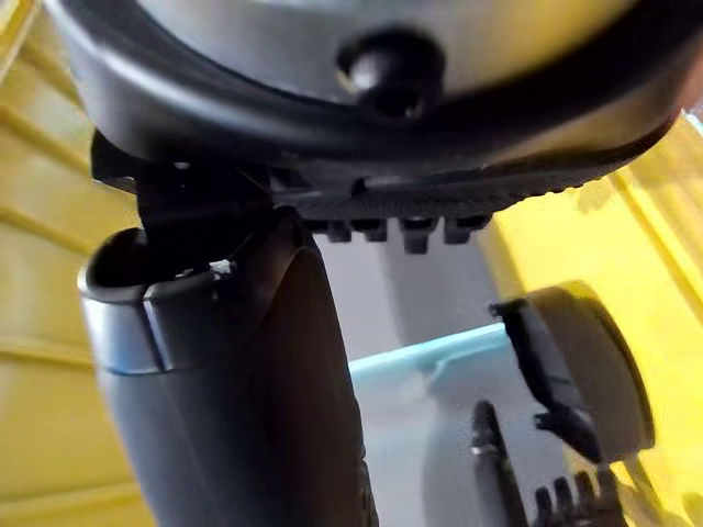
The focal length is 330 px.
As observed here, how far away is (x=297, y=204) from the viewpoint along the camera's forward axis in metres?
0.077

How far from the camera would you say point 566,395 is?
7.72 inches

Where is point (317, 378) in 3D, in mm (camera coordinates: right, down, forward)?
(-10, 26, 79)

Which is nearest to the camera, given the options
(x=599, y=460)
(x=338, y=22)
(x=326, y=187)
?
(x=338, y=22)

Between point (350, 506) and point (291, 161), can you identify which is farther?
point (350, 506)

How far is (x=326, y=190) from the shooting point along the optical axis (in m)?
0.072

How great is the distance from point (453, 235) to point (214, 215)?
0.064m

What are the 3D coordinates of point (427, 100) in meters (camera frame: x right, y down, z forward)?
(0.012, -0.028, 0.056)

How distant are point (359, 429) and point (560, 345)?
0.149 meters

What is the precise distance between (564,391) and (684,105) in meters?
0.180

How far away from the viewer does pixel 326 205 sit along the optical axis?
0.261 ft

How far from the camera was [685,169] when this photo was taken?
0.134 m

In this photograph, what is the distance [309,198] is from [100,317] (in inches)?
1.82

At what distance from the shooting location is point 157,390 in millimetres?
62

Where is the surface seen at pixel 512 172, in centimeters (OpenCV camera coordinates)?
(3.2, -2.0, 6.8)

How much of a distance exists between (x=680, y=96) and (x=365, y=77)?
0.060 m

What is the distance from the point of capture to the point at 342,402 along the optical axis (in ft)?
0.293

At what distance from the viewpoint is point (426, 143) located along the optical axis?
0.058 metres

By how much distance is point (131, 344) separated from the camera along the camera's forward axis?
0.060 m

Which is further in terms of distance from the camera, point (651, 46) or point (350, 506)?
point (350, 506)

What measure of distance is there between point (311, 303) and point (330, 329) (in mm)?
12

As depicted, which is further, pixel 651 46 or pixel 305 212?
pixel 305 212

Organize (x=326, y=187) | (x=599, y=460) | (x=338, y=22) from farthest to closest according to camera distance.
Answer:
1. (x=599, y=460)
2. (x=326, y=187)
3. (x=338, y=22)
